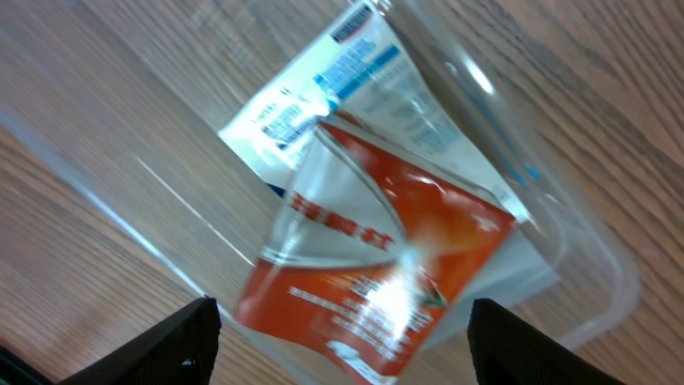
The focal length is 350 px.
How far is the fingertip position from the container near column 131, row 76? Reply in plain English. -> Distance from the fingertips to the container near column 131, row 76: 205 millimeters.
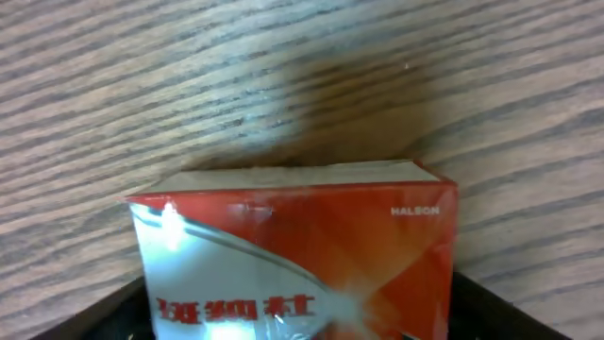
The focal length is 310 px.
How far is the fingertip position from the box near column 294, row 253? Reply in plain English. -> Distance from the fingertips to the box near column 294, row 253: 35 millimeters.
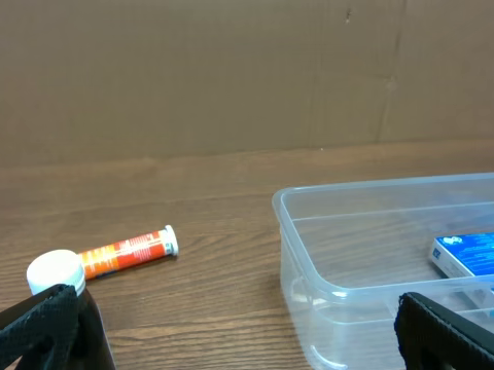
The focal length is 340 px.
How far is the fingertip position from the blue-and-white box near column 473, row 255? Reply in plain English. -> Distance from the fingertips to the blue-and-white box near column 473, row 255: 319 millimeters.
